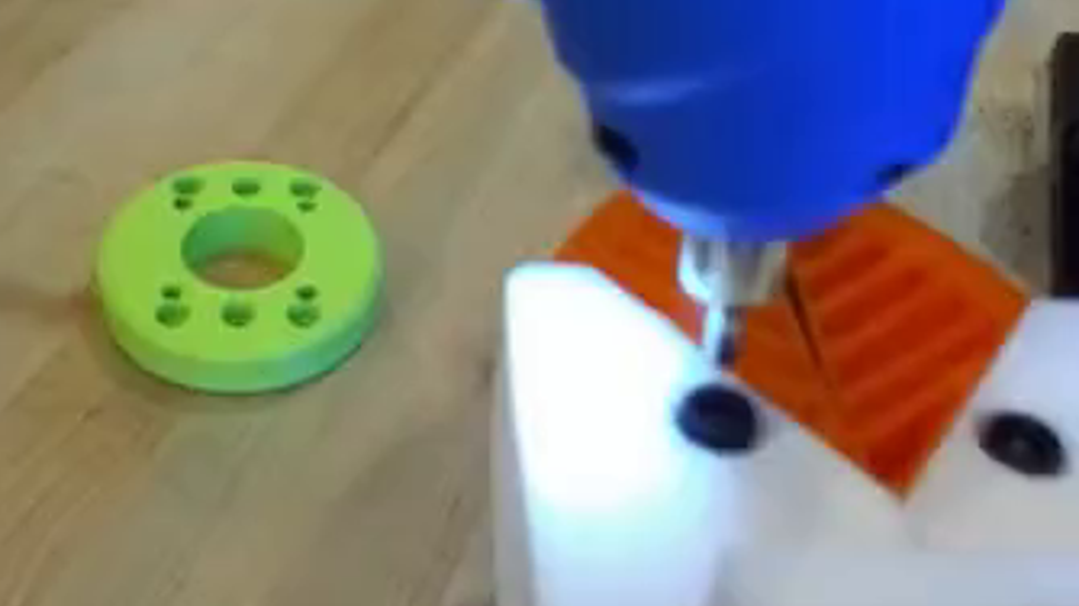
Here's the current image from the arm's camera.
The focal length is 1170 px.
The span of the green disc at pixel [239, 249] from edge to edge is 0.086 meters.
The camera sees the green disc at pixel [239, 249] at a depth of 0.389 meters.
